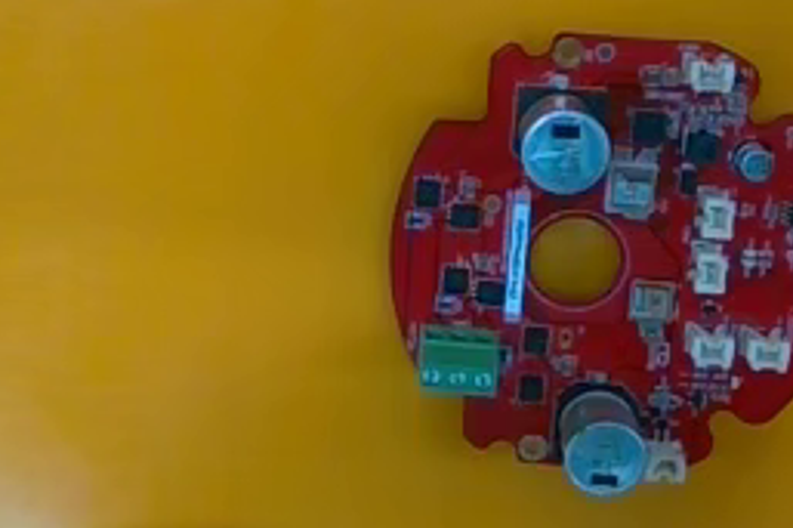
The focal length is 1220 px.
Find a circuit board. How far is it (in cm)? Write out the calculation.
Position in the image: (732, 257)
Opposite edges: (621, 41), (621, 489)
Apparent size = 489 − 41 = 448 px
Real size ≈ 8.7 cm
Distance = focal length × real size / apparent size = 1220 × 8.7 / 448 = 23.7 cm
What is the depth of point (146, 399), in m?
0.254
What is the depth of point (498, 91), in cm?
23.8
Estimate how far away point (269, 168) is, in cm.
24.3
